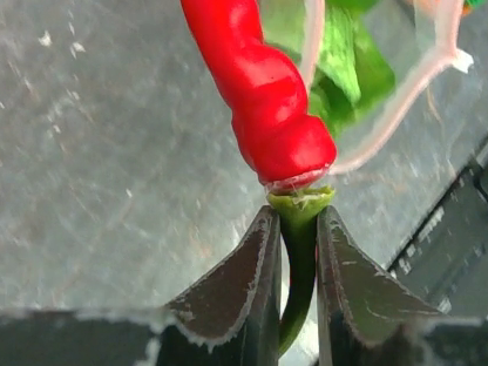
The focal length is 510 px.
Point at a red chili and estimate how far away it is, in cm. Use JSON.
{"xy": [284, 139], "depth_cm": 13.0}
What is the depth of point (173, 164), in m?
0.428
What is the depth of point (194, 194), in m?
0.430
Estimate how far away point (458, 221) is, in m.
0.536
